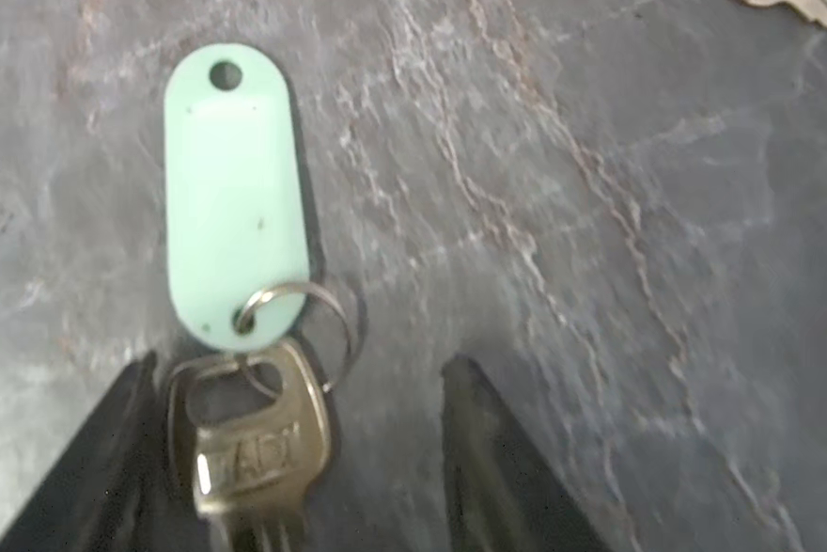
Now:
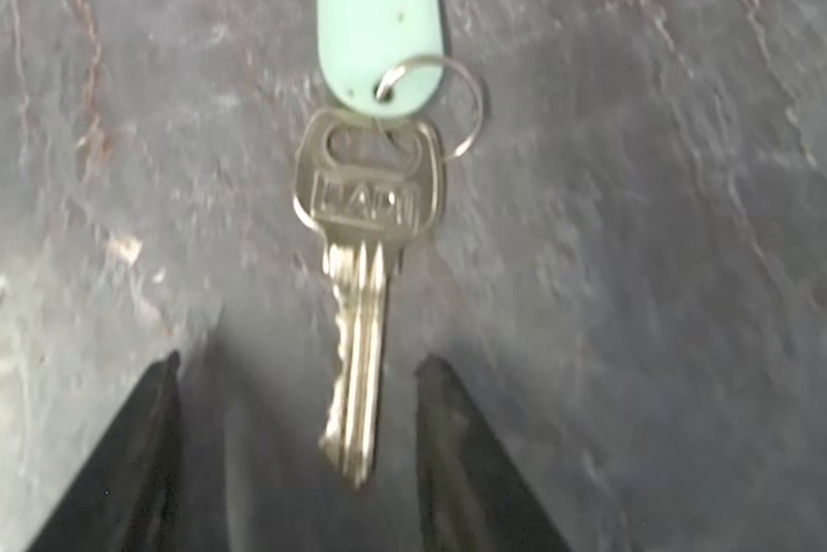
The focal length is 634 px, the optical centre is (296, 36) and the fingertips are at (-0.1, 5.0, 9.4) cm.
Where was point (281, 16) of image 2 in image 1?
[105, 266]
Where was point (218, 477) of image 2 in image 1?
out of view
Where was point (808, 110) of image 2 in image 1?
[695, 360]
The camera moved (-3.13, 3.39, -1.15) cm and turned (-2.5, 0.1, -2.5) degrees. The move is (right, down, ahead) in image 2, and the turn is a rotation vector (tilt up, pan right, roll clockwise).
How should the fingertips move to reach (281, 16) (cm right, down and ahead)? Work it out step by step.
Same point in image 1: (105, 266)
Lens distortion: small
With the camera's turn undone = (105, 266) rotated by (2.5, -0.1, 2.5) degrees = (97, 227)
Disparity in y = 227 - 16 = 211 px
Pixels from centre = 227 - 36 = 191 px
Depth = (focal length · move down - pixels from centre · move ahead) / disparity = (634 · 3.39 - 191 · (-1.15)) / 211 = (2149.26 - (-219.65)) / 211 = 2368.91 / 211 = 11.2 cm
Right of the camera = (x - centre x) · depth / focal length = (281 - 296) · 11.2 / 634 = -0.3 cm
Down from the camera = (y - centre y) · depth / focal length = (16 - 36) · 11.2 / 634 = -0.4 cm
Offset = (right, down, depth) - fingertips = (-0.3, -0.4, 11.2) - (-0.1, 5.0, 9.4) = (-0.2, -5.4, 1.8) cm
Between the fingers? no
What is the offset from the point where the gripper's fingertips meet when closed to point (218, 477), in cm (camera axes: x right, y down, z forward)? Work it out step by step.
Same point in image 1: out of view, so can't triangulate
Depth ≈ 9.6 cm
Right of the camera ≈ -1.2 cm
Down from the camera ≈ 6.2 cm
Offset = (right, down, depth) - fingertips = (-1.2, 6.2, 9.6) - (-0.1, 5.0, 9.4) = (-1.1, 1.2, 0.2) cm
Between the fingers? maybe
